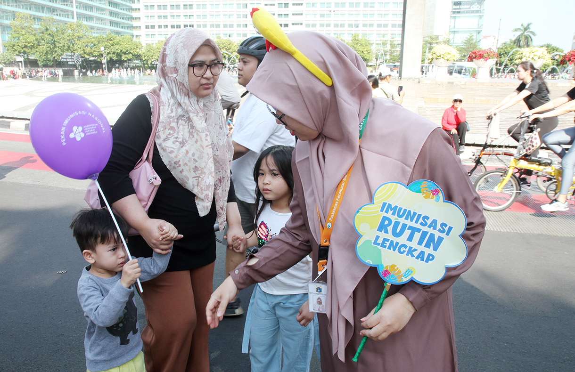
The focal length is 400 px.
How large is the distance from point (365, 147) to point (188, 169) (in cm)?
96

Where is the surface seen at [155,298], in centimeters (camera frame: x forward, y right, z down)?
(198, -66, 56)

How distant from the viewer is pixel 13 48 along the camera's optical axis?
5853 centimetres

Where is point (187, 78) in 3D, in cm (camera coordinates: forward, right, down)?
(189, -48, -51)

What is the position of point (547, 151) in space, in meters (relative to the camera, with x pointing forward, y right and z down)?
(9.43, 6.19, -0.81)

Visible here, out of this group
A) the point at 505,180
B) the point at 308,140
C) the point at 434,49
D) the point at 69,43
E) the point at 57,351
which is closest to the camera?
the point at 308,140

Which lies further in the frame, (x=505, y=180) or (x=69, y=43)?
(x=69, y=43)

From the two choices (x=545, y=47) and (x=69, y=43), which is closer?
(x=69, y=43)

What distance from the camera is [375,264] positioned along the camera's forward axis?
1.22 meters

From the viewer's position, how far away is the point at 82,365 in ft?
8.46

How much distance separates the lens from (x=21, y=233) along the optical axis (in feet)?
15.0

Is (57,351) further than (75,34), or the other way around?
(75,34)

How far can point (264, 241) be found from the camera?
245 centimetres

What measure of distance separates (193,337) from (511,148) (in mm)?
10044

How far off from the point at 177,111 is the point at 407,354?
56.3 inches

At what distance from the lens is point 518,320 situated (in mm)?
3098

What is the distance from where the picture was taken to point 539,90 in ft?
22.0

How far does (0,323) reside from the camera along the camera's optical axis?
2988 mm

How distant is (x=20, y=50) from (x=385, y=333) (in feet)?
239

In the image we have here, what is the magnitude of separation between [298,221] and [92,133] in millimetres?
952

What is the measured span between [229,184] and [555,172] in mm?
5266

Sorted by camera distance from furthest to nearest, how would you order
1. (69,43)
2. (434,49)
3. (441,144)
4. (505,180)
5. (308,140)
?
(69,43) → (434,49) → (505,180) → (308,140) → (441,144)

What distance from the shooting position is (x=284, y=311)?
2229 millimetres
